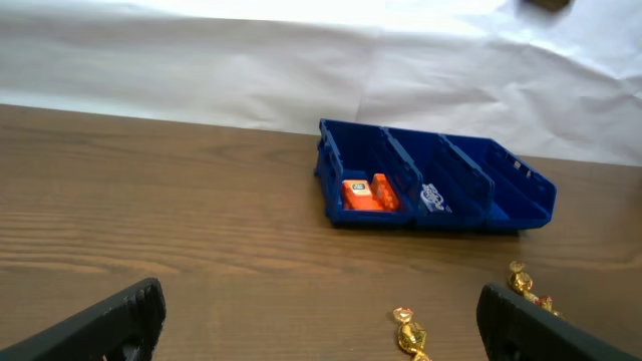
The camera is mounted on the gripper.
left or right for the blue-and-white candy at column 432, row 197 Right
In the approach direction, what's the distance between the fingertips and the blue-and-white candy at column 432, row 197? About 351mm
